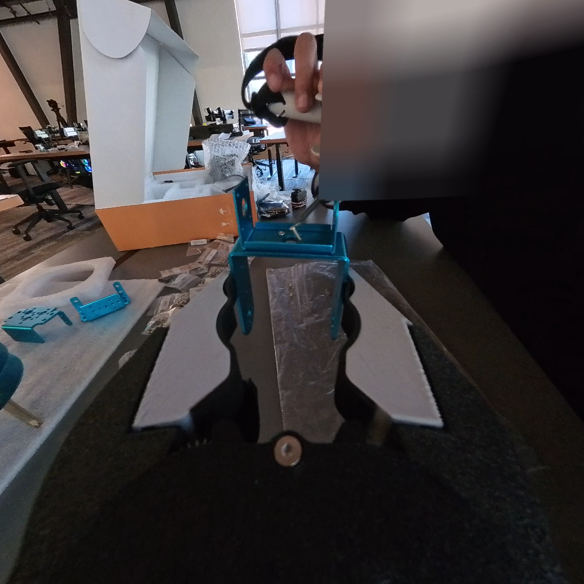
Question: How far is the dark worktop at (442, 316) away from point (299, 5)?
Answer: 6568 millimeters.

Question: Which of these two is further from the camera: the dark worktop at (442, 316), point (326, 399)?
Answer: The dark worktop at (442, 316).

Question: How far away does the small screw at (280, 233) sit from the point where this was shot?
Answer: 125 millimeters.

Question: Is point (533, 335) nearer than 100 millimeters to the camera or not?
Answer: No.

